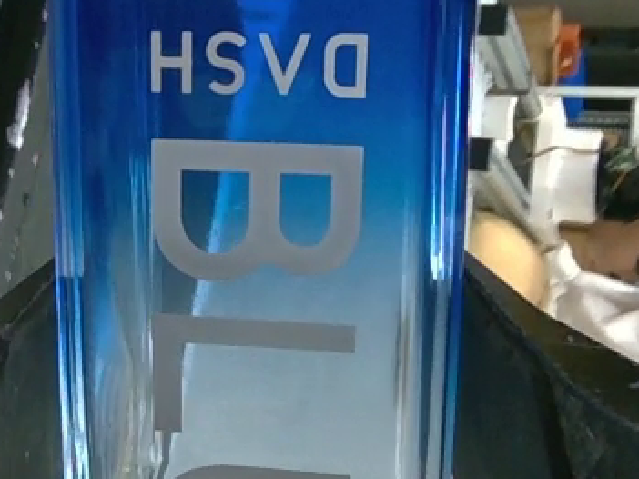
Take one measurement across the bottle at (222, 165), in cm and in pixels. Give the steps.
Real span ≈ 5.5 cm
Opposite edges: (55, 165), (463, 165)
Span in the image = 463 - 55 = 408 px
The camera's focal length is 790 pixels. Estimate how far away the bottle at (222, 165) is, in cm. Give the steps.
Distance from the camera = focal length × real span / span in the image = 790 × 5.5 / 408 = 10.6 cm
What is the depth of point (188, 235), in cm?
10.4
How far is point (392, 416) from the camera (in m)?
0.11
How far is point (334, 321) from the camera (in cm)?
10.5
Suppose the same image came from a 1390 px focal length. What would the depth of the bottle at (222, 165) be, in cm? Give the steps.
Distance from the camera = focal length × real span / span in the image = 1390 × 5.5 / 408 = 18.7 cm
